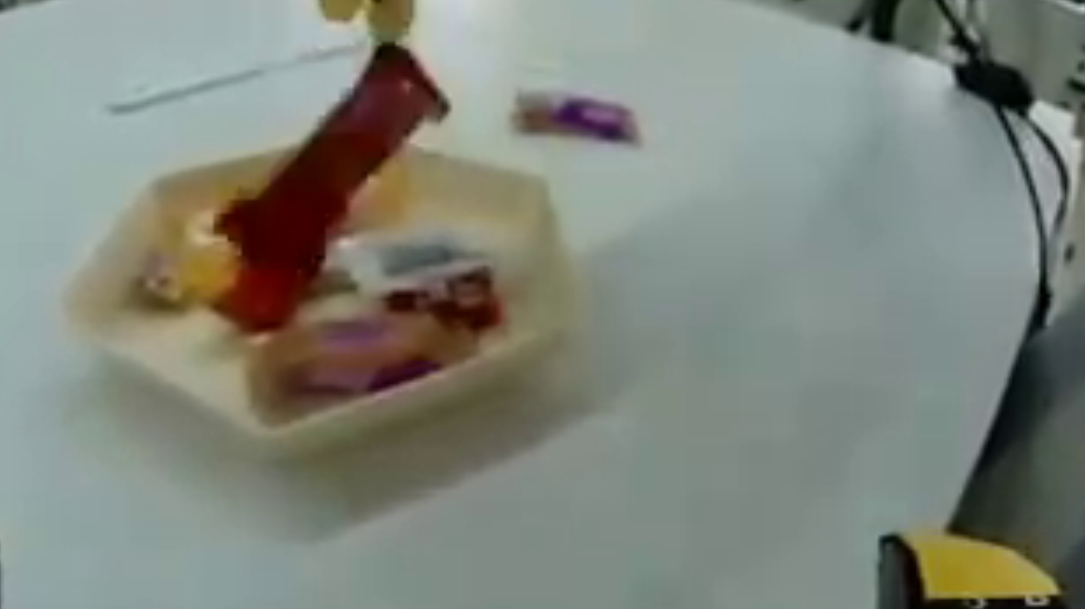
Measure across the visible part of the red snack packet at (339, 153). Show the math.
True span: about 12.1 cm
Edge pixels: (229, 303), (412, 55)
Apparent span = sqrt((412 - 229)^2 + (303 - 55)^2) = 308 px
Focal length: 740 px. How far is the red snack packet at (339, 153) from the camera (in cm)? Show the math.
Depth = focal length * true span / apparent span = 740 * 12.1 / 308 = 29.1 cm
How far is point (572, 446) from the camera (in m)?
0.247
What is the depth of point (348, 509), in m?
0.224
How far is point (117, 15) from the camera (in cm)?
83.5
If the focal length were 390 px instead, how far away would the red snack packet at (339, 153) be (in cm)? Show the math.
Depth = focal length * true span / apparent span = 390 * 12.1 / 308 = 15.3 cm
